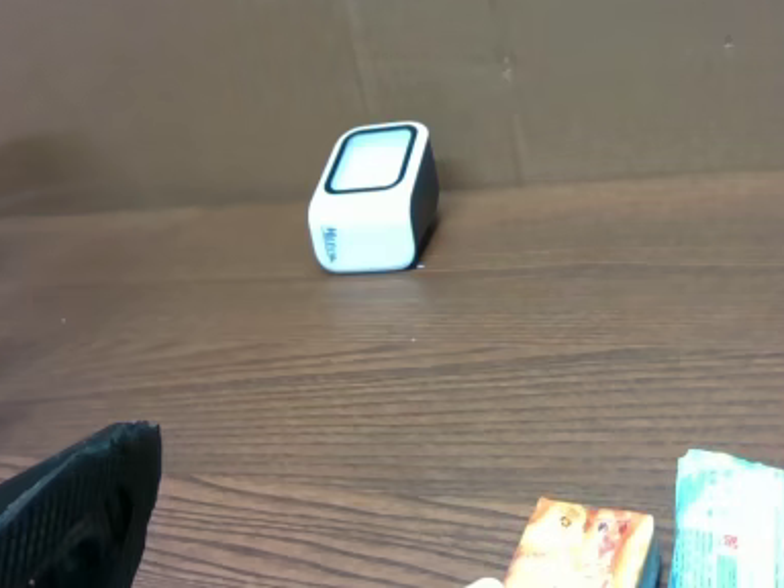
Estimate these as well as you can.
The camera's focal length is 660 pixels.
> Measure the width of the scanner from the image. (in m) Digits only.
0.108
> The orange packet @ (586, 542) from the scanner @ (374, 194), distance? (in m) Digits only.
0.335
